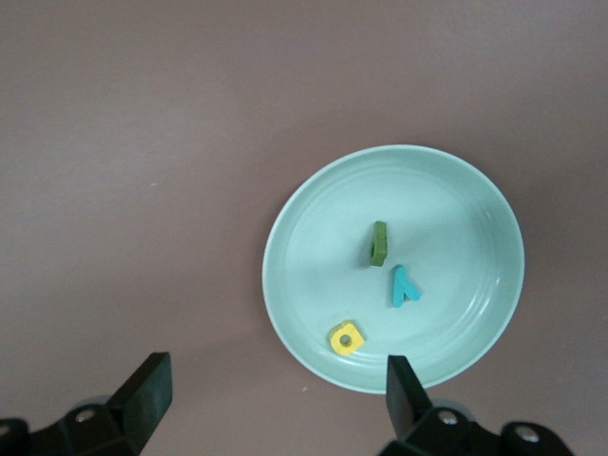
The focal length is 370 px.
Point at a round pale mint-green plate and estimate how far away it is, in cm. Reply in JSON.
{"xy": [305, 229], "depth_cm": 28.7}
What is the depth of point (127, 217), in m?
0.293
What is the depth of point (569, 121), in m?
0.277
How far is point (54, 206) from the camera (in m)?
0.291
